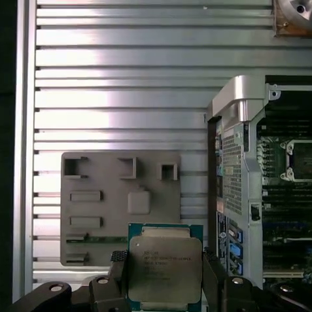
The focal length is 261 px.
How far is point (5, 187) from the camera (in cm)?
132.7
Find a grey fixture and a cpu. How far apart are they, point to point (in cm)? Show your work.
Grey fixture: at (99, 197), depth ~ 46.3 cm
Cpu: at (165, 269), depth ~ 15.0 cm
Offset across the image ~ 9.8 cm
Depth offset = 46.3 - 15.0 = 31.3 cm
Straight-line distance = sqrt(offset across the image**2 + depth offset**2) = sqrt(9.8**2 + 31.3**2) = 32.8 cm
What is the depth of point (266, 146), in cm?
46.1
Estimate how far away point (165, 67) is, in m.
0.491
